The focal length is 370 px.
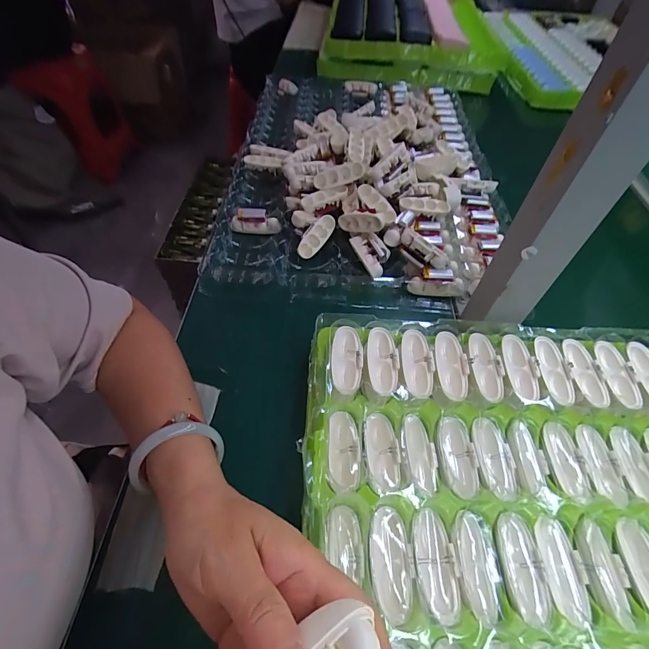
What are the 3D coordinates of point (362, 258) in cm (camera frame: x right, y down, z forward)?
(4.5, -7.7, 43.2)

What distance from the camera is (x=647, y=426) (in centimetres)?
32.7

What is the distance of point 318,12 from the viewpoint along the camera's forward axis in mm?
1103

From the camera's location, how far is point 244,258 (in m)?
0.452

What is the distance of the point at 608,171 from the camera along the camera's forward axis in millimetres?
236

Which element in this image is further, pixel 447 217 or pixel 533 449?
pixel 447 217

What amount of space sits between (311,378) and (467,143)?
1.772 feet

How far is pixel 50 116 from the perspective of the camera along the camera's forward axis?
1.618m

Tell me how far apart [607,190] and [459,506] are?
24.3cm

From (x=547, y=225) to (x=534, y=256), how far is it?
28mm

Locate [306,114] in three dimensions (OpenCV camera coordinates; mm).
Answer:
(-32, -384, 682)

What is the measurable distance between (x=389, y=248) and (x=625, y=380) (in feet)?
0.866

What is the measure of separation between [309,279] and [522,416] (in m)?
0.256

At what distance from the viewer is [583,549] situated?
0.262 metres

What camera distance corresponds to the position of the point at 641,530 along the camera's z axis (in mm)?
276

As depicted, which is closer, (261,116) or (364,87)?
(261,116)

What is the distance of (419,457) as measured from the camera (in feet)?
0.982

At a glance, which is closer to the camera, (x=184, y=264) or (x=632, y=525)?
(x=632, y=525)

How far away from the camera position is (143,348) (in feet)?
0.990

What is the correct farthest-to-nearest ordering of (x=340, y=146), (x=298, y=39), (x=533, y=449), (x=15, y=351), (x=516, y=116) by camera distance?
(x=298, y=39), (x=516, y=116), (x=340, y=146), (x=533, y=449), (x=15, y=351)

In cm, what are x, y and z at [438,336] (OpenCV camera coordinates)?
(10.7, 1.1, 34.5)

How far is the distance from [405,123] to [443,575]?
57.7 centimetres

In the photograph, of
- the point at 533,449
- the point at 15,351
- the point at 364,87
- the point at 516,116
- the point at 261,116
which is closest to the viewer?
the point at 15,351
